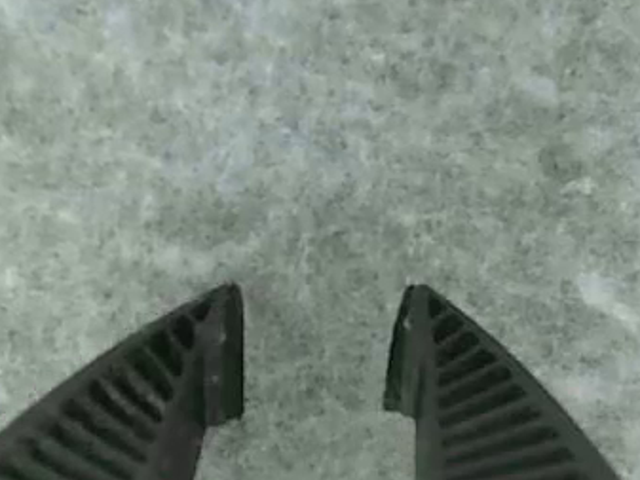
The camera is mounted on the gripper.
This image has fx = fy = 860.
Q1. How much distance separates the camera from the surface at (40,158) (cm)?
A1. 12.4

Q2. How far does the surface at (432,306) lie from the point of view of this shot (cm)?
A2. 12.5

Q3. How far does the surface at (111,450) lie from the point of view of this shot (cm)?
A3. 9.5

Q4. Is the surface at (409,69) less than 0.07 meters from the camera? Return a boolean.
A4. False

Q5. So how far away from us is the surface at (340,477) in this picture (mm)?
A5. 141

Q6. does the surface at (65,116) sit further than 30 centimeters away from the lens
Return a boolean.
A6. False

